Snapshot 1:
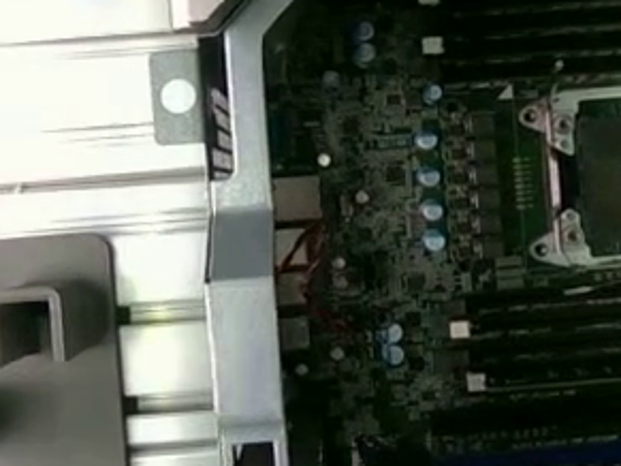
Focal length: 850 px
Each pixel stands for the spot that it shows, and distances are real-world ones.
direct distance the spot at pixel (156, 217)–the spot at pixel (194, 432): 96 millimeters
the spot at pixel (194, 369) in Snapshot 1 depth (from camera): 376 millimeters
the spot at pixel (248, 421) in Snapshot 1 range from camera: 206 millimeters
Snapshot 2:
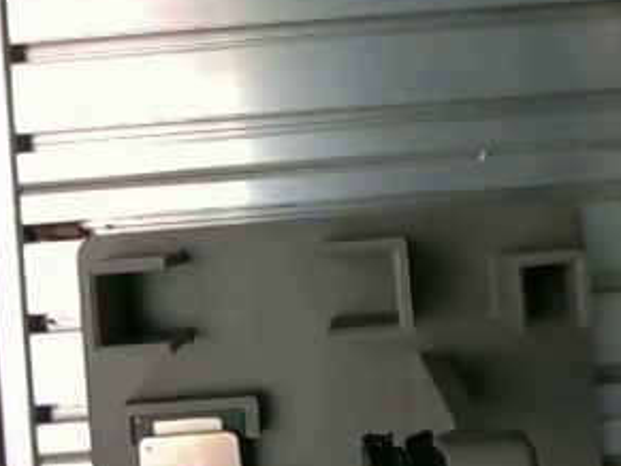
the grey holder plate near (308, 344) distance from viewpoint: 365 millimeters
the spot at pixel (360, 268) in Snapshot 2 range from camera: 363 millimeters
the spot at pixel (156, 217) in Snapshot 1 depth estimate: 374 millimeters
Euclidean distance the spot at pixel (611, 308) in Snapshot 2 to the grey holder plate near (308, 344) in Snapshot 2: 132 millimeters
